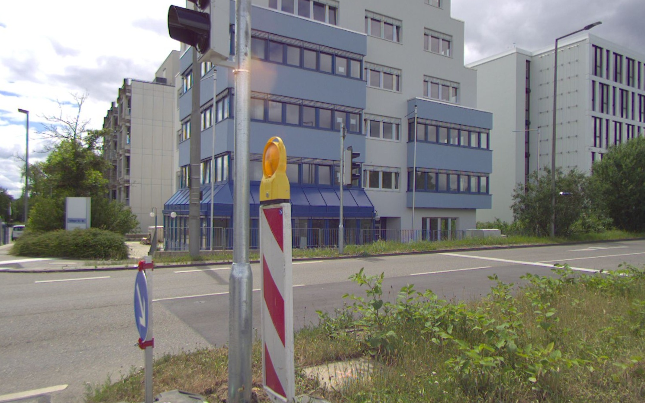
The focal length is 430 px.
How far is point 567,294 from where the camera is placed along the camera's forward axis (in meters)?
5.89

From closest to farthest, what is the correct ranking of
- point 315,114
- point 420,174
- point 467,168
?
point 315,114
point 467,168
point 420,174

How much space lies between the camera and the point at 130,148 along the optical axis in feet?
164

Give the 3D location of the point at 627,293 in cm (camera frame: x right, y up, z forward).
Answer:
(411, -119, 607)

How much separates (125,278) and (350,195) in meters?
21.2

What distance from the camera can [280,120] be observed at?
26.9m

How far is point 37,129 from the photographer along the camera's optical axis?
1849 cm

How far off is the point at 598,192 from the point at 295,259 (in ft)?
77.1

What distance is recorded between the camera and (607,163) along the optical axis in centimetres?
2782

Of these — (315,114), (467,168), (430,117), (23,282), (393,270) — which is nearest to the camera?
(23,282)

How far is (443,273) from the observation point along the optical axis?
9816 millimetres

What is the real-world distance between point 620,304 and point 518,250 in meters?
10.4

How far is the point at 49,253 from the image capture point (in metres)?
15.0

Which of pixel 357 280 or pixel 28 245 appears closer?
pixel 357 280

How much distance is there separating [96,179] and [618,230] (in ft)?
91.3

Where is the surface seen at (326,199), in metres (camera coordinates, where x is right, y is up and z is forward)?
(0.21, 0.10, 27.50)

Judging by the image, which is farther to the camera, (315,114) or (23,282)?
(315,114)

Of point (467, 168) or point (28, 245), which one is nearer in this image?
point (28, 245)

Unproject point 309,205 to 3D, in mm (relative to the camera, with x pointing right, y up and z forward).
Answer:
(-842, -264, 26639)

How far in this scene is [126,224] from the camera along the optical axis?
18.2 metres

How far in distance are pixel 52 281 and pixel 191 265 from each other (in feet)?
11.2

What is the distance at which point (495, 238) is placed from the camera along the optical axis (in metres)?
18.9

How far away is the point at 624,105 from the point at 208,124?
4680cm
